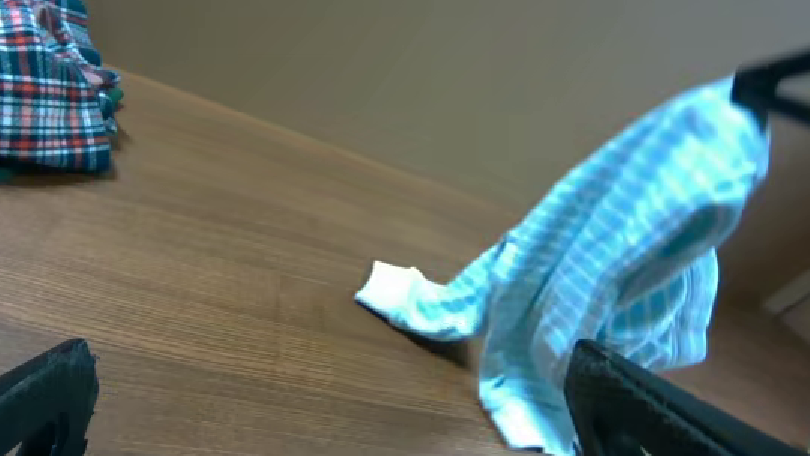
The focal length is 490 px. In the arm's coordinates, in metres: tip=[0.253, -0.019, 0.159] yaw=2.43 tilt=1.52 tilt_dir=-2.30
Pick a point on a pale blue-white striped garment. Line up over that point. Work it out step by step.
Pale blue-white striped garment: at (605, 281)
Where the gripper would land: below the picture
Offset right in the picture ≈ 0.174 m
Offset up in the picture ≈ 0.142 m
Picture right, in the arm's axes = (cos(yaw), sin(yaw)) = (cos(2.43), sin(2.43)) = (-0.757, 0.653)
Picture up, in the arm's axes = (-sin(yaw), cos(yaw)) = (-0.653, -0.757)
Move = offset right · picture right + offset up · picture up = 0.174 · (-0.757, 0.653) + 0.142 · (-0.653, -0.757) = (-0.224, 0.006) m
Target = tip + move = (0.253, -0.019) + (-0.224, 0.006) = (0.029, -0.013) m
Length of the move = √((-0.224)² + 0.006²) = 0.224 m
Already lined up (within 0.02 m)? 0.224 ≥ 0.02, so no
